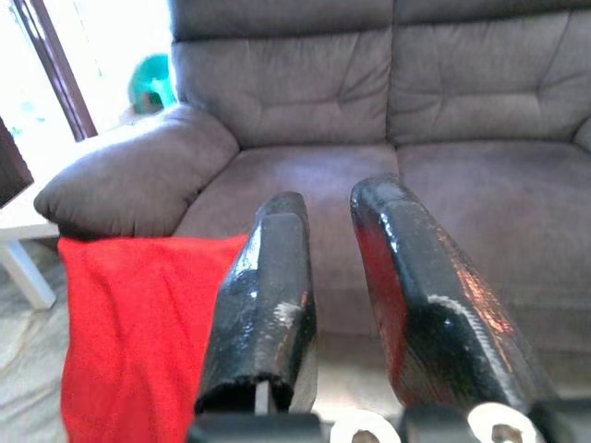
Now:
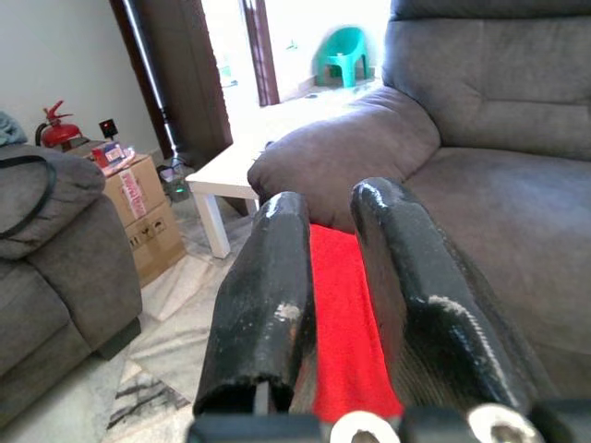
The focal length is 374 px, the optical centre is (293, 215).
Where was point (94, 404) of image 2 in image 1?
out of view
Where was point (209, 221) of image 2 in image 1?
[19, 272]
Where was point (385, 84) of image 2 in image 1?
[180, 101]
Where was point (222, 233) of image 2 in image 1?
[39, 281]
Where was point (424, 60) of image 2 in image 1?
[207, 76]
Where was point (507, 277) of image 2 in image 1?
hidden
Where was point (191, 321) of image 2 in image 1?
[12, 390]
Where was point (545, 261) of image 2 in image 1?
[315, 224]
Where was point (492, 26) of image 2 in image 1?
[255, 44]
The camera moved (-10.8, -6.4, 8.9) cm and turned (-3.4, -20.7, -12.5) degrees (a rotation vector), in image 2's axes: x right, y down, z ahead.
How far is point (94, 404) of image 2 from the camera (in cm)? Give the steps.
Match in image 1: out of view, so can't triangulate
Estimated depth ≈ 97.9 cm
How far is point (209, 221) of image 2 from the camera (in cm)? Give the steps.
Match in image 1: (19, 272)
Lens distortion: small
Without the rotation = (19, 272) rotated by (3.4, 20.7, 12.5) degrees = (186, 205)
Shift in x = 186 − 209 = -23 px
Pixels from centre = 186 − 293 = -107 px
Depth = (focal length × move right − pixels from centre × move ahead) ÷ shift = (374 × (-10.8) − (-107) × 8.9) ÷ (-23) = (-4039.2 − (-952.3)) ÷ (-23) = -3086.9 ÷ (-23) = 134.2 cm
